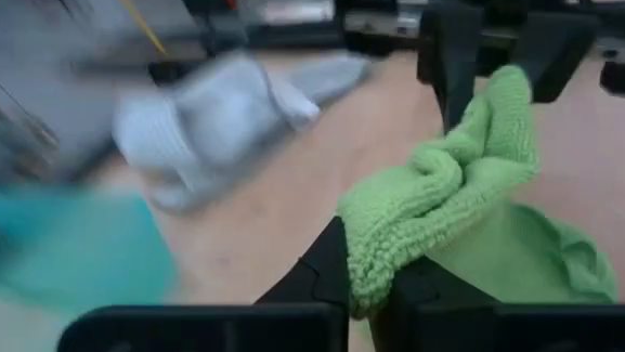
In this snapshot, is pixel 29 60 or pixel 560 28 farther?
pixel 29 60

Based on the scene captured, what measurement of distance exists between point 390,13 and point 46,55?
458.6 cm

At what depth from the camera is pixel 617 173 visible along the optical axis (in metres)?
0.231

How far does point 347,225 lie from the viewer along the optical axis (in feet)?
0.301

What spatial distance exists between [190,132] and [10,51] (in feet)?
15.902

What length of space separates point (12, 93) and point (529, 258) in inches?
155.30

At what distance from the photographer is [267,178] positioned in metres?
0.311

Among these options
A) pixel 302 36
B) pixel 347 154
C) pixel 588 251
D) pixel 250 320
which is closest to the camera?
pixel 250 320

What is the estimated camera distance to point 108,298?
0.653 ft

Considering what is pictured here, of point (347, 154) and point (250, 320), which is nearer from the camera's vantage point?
point (250, 320)

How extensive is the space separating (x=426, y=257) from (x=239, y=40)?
1.673ft

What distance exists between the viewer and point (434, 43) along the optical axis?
183 mm

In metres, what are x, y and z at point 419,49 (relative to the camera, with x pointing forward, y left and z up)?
(0.203, -0.063, 0.075)

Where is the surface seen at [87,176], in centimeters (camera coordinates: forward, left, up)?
(36.2, 23.0, 0.0)

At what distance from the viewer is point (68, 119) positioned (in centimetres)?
246.7

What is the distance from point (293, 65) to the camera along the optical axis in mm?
460

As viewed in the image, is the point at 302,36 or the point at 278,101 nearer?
the point at 278,101

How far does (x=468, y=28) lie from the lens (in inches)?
6.66

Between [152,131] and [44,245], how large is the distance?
13.0cm

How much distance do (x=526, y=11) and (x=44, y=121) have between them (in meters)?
3.130

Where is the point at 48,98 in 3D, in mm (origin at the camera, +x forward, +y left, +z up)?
(2840, 2121, 627)

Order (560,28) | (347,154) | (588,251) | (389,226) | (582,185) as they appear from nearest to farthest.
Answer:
(389,226) < (560,28) < (588,251) < (582,185) < (347,154)

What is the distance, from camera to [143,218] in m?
0.222
